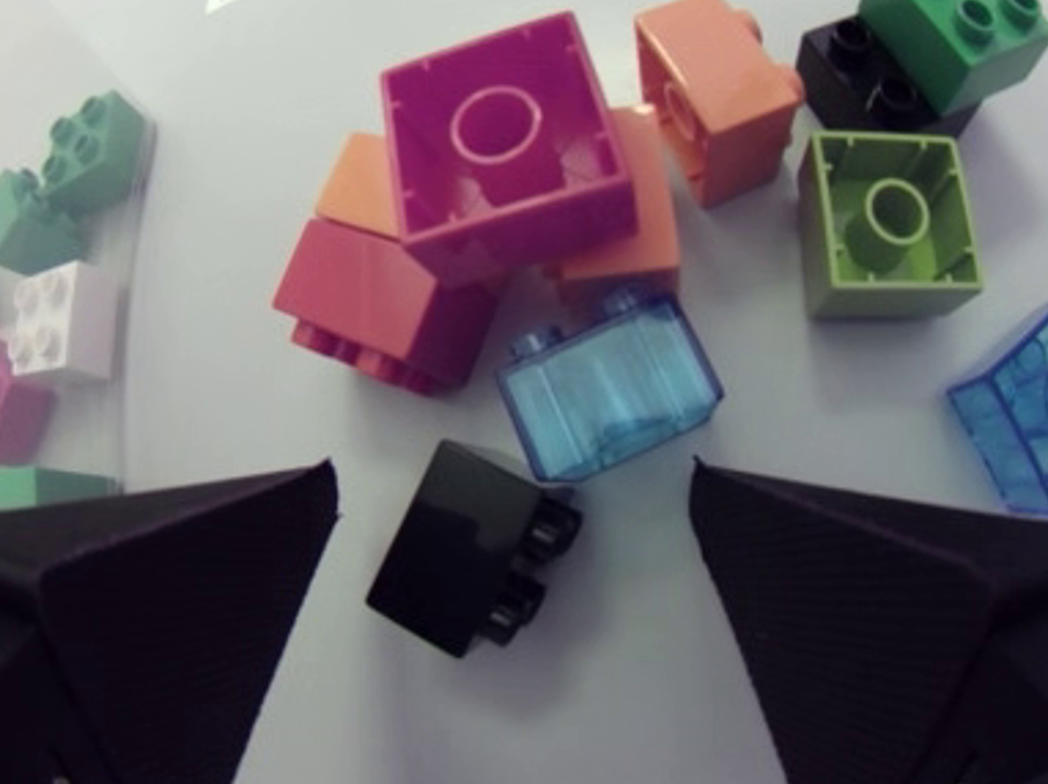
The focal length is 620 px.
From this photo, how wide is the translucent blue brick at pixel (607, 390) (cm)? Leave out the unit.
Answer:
2.1
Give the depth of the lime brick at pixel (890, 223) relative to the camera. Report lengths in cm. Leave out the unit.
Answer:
10.6
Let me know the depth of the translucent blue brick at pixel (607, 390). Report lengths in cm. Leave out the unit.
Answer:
9.5
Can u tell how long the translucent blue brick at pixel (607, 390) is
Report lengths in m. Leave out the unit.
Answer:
0.032
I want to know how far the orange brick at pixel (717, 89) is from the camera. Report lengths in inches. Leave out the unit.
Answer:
4.0
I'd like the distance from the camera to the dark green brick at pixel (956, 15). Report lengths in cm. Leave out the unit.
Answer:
8.3
